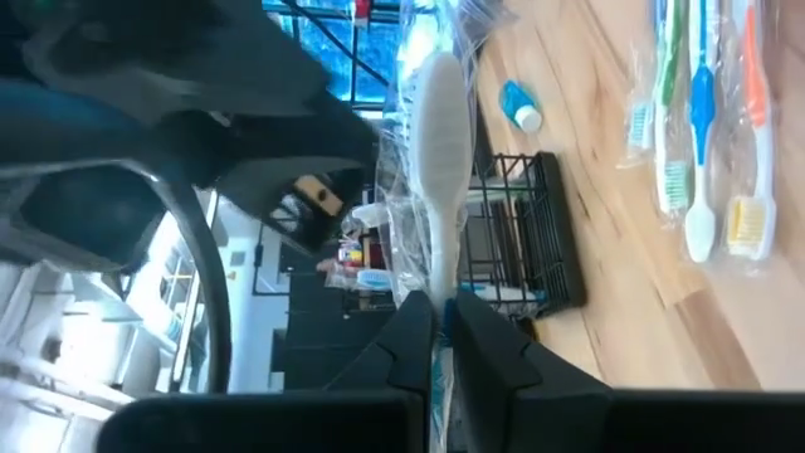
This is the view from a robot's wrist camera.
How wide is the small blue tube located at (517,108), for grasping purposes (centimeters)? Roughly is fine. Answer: 4
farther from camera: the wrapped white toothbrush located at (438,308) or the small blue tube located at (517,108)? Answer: small blue tube
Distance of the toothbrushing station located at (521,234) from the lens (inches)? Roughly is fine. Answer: 17
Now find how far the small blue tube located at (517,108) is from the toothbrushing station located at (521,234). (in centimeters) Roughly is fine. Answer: 14
